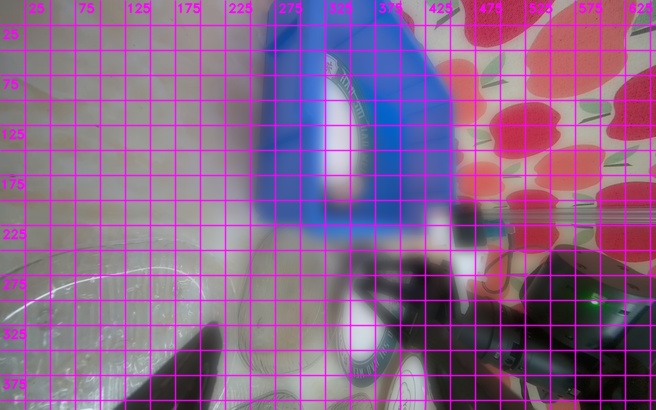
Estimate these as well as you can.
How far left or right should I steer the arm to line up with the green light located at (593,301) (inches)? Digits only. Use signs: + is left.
-7.9
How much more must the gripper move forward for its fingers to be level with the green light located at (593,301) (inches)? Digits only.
2.2
